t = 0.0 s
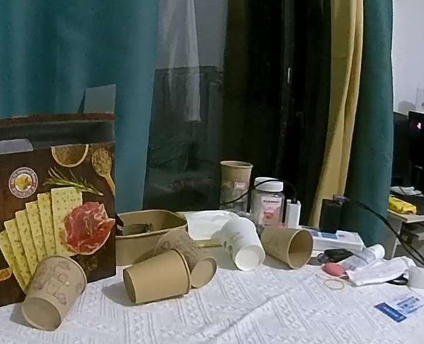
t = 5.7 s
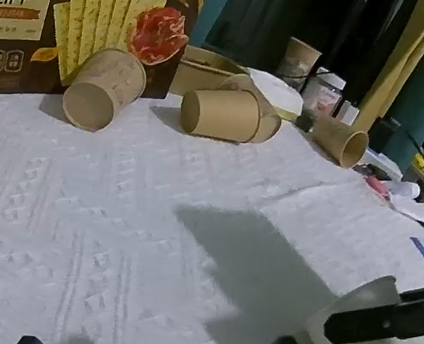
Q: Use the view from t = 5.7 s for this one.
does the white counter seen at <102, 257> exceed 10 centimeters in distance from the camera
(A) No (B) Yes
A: (B)
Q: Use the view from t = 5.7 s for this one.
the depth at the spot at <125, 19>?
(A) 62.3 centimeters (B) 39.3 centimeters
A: (B)
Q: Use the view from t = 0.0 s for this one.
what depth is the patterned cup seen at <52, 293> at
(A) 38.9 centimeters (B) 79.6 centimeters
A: (A)
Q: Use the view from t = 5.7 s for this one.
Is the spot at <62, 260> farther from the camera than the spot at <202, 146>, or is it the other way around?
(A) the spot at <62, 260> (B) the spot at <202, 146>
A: (B)
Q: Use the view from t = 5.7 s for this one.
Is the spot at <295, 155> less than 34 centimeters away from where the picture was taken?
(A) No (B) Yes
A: (A)
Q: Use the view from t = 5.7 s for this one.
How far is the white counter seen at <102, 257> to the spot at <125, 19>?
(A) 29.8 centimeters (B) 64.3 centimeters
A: (A)
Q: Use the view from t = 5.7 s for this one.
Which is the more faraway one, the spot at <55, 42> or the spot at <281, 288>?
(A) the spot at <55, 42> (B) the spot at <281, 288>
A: (A)
